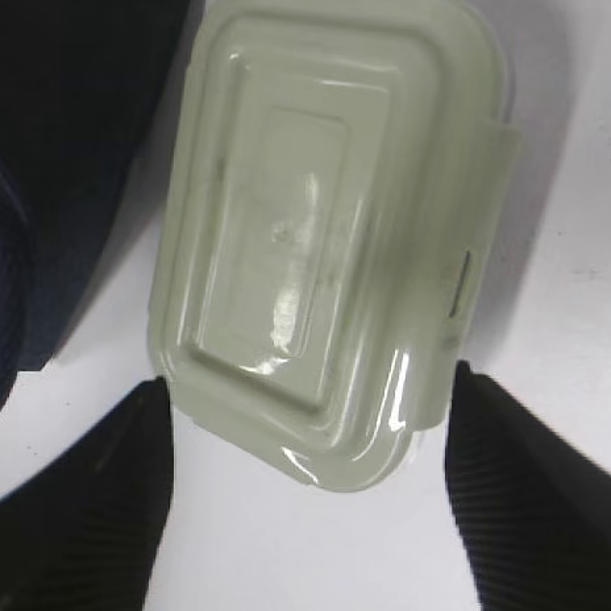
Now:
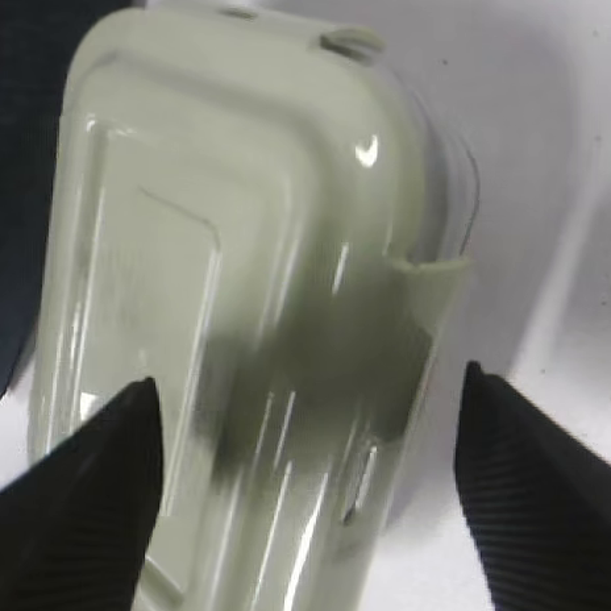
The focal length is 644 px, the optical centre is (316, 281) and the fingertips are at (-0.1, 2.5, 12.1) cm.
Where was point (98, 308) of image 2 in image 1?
[234, 202]
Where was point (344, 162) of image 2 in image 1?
[450, 55]
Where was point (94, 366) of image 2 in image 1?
[231, 248]
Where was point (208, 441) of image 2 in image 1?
[340, 282]
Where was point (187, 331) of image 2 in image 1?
[321, 202]
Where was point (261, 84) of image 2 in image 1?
[381, 11]
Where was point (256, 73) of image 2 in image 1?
[376, 4]
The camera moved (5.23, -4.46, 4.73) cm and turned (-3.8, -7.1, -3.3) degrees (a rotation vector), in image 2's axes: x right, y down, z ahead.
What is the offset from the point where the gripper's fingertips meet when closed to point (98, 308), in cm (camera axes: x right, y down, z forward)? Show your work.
In image 1: (234, 202)
Lens distortion: small
Corrected for the turn = (234, 202) rotated by (3.8, 7.1, 3.3) degrees = (320, 157)
Shift in x = 320 − 98 = 222 px
Pixels from centre = 320 − 316 = 4 px
Depth = (focal length × move right − pixels from centre × move ahead) ÷ shift = (644 × 5.23 − 4 × 4.73) ÷ 222 = (3368.12 − 18.92) ÷ 222 = 3349.2 ÷ 222 = 15.1 cm
Right of the camera = (x − centre x) × depth ÷ focal length = (98 − 316) × 15.1 ÷ 644 = -5.1 cm
Down from the camera = (y − centre y) × depth ÷ focal length = (308 − 281) × 15.1 ÷ 644 = 0.6 cm
From the fingertips = (right, down, depth) − fingertips = (-5.1, 0.6, 15.1) − (-0.1, 2.5, 12.1) = (-5.0, -1.9, 3.0) cm
Would closing now pinch that exact spot? no
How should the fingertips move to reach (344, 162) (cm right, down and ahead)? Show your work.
In image 1: (450, 55)
Lens distortion: small
Corrected for the turn = (450, 55) rotated by (3.8, 7.1, 3.3) degrees = (556, 8)
Shift in x = 556 − 344 = 212 px
Pixels from centre = 556 − 316 = 240 px
Depth = (focal length × move right − pixels from centre × move ahead) ÷ shift = (644 × 5.23 − 240 × 4.73) ÷ 212 = (3368.12 − 1135.2) ÷ 212 = 2232.92 ÷ 212 = 10.5 cm
Right of the camera = (x − centre x) × depth ÷ focal length = (344 − 316) × 10.5 ÷ 644 = 0.5 cm
Down from the camera = (y − centre y) × depth ÷ focal length = (162 − 281) × 10.5 ÷ 644 = -1.9 cm
From the fingertips = (right, down, depth) − fingertips = (0.5, -1.9, 10.5) − (-0.1, 2.5, 12.1) = (0.6, -4.4, -1.6) cm
Would closing now pinch that exact spot? no
